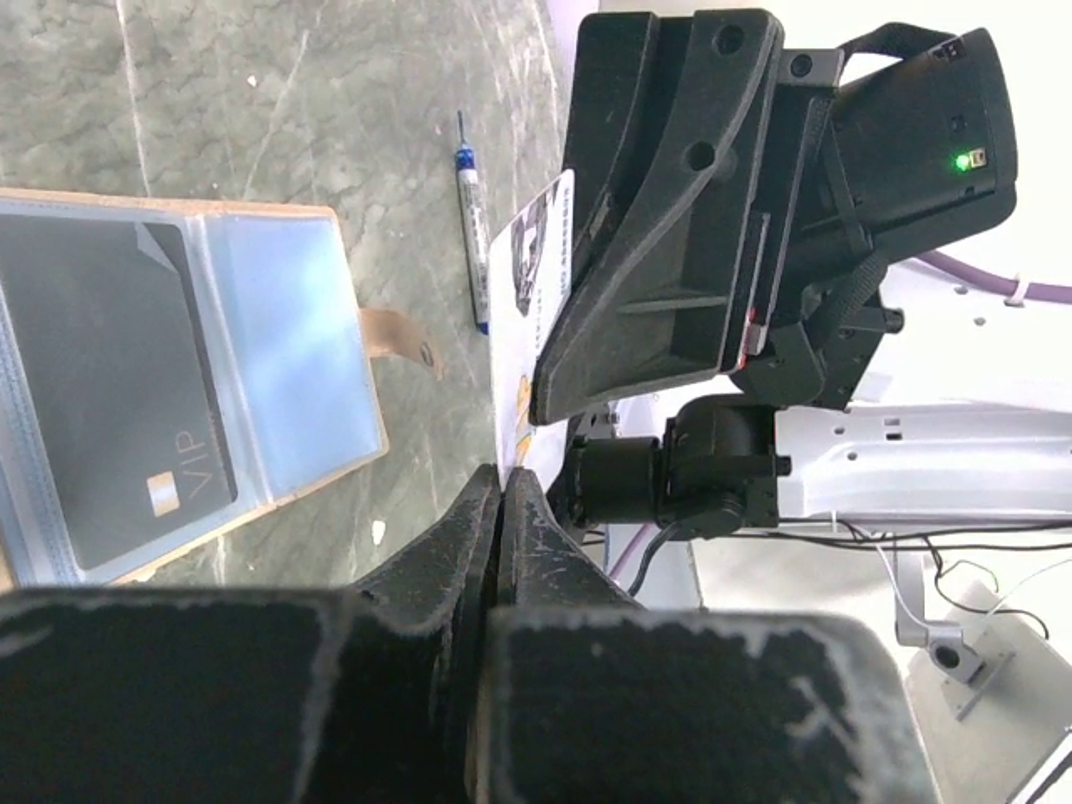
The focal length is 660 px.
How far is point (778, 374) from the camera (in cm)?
29.7
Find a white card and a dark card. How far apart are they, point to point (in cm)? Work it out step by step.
White card: pixel (530, 255), depth ≈ 12.6 cm
Dark card: pixel (97, 292), depth ≈ 16.6 cm
Offset in the image plane ≈ 11.1 cm
Depth offset = 16.6 - 12.6 = 4.0 cm
Total distance = √(offset in the image plane² + depth offset²) = √(11.1² + 4.0²) = 11.8 cm
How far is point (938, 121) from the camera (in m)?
0.22
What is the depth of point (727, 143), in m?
0.17
